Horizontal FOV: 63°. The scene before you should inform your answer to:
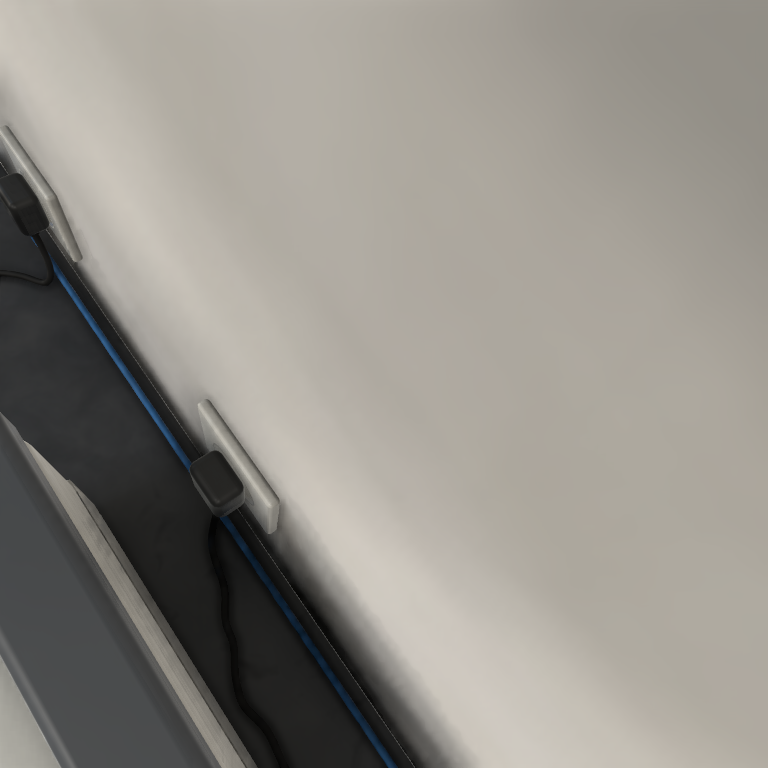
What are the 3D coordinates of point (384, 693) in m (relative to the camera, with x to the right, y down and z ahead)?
(0.000, 0.226, 0.458)

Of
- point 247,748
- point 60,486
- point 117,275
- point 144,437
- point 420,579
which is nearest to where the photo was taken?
point 420,579

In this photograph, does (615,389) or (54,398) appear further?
(54,398)

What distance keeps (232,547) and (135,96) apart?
1.352 feet

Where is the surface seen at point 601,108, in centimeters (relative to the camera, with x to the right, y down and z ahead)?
(2.5, -3.2, 7.2)

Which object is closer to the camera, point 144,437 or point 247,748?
point 247,748

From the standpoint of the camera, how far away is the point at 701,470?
3.52 inches

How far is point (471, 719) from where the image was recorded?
281 mm

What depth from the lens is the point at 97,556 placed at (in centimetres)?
34.5

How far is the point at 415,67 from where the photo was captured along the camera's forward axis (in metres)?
0.094

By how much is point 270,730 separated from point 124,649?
250 millimetres

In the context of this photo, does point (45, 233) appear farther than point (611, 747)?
Yes

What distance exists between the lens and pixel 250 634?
0.515m

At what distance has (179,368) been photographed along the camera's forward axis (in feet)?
1.437

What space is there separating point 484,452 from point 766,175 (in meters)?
0.087

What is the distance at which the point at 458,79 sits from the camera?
8.8 cm

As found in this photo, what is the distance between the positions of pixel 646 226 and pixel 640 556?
0.208ft

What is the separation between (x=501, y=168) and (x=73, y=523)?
0.319m

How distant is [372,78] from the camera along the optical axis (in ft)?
0.338

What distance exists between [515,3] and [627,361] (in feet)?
0.160

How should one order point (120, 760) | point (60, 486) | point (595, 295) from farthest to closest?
point (60, 486), point (120, 760), point (595, 295)

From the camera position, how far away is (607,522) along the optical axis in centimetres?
11.5

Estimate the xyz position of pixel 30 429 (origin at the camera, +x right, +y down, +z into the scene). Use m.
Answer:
(-0.311, 0.040, 0.551)
